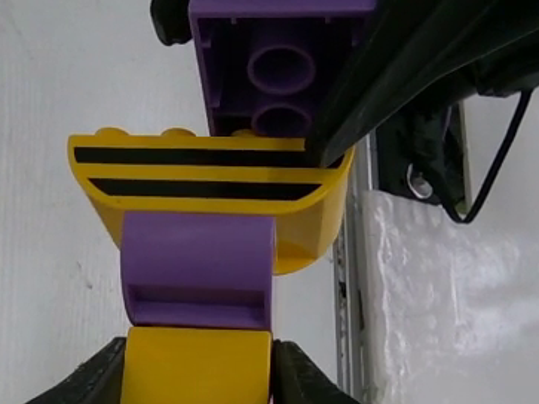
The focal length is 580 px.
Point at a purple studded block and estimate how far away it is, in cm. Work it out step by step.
Pixel: (195, 271)
Edges: (122, 267), (272, 273)
Apparent size = √((272 - 122)² + (273 - 267)²) = 150 px
Real size ≈ 3.1 cm
Distance = focal length · real size / apparent size = 580 · 3.1 / 150 = 12.0 cm
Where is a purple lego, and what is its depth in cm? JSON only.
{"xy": [273, 42], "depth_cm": 10.2}
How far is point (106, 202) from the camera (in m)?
0.12
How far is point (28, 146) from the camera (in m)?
0.30
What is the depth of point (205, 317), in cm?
12.5
